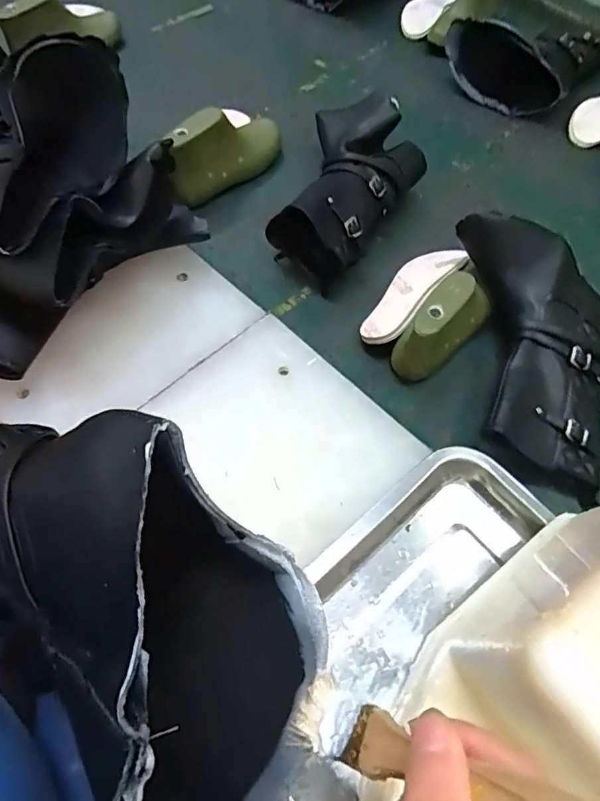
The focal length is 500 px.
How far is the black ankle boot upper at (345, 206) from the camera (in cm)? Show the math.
Edge pixels: (397, 101), (274, 259)
Real size ≈ 23.8 cm
Apparent size = √((397 − 274)² + (259 − 101)²) = 200 px
Distance = focal length × real size / apparent size = 500 × 23.8 / 200 = 59.5 cm
